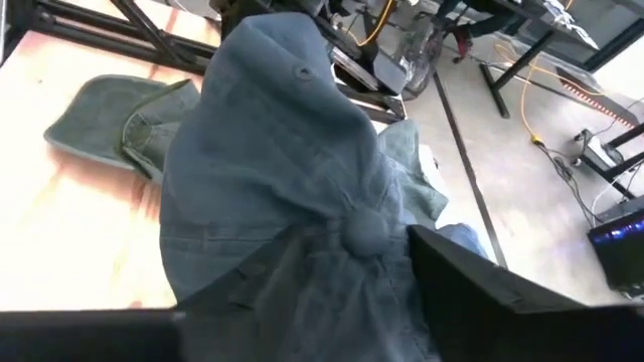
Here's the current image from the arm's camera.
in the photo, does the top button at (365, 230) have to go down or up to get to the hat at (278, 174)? up
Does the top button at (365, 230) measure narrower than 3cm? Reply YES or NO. YES.
